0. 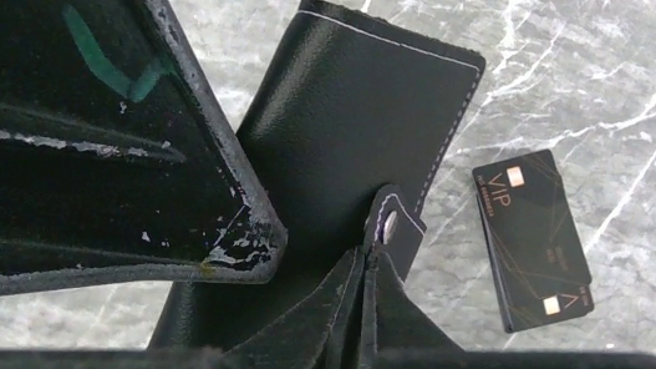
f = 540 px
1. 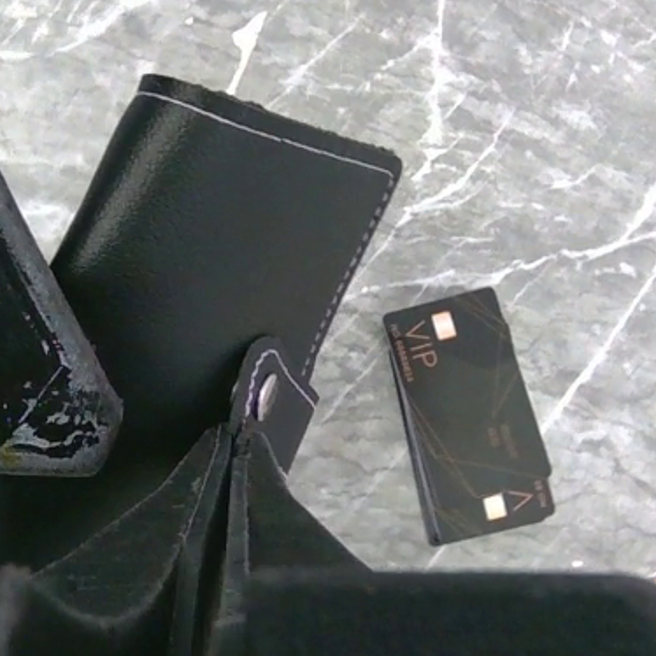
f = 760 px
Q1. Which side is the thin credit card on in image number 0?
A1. right

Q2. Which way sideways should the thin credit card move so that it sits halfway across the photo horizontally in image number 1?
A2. left

